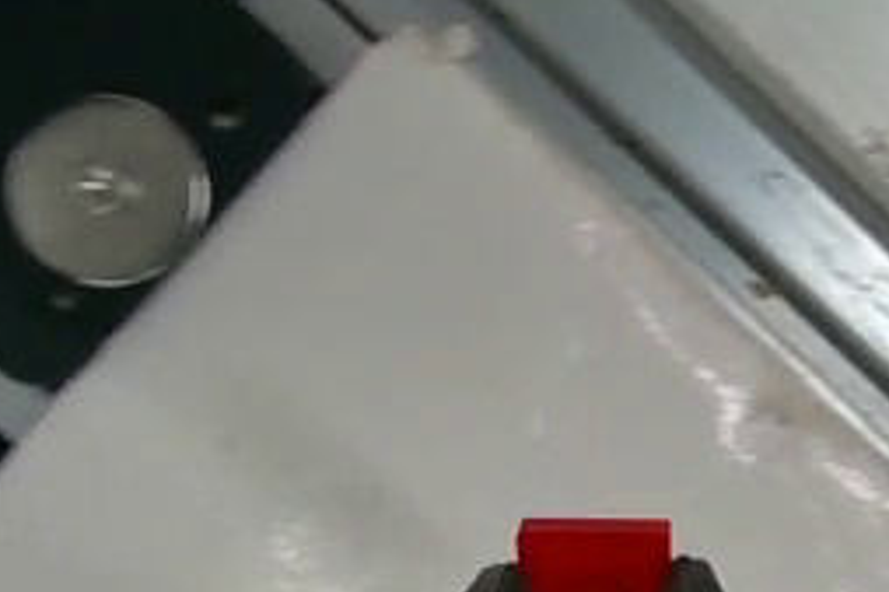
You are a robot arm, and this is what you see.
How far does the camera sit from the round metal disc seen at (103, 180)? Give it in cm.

22.2 cm.

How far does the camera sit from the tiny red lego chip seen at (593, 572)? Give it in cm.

14.6 cm.

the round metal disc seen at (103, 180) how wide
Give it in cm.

3.2 cm.

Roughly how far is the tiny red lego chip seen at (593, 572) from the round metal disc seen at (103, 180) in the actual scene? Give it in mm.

125 mm.

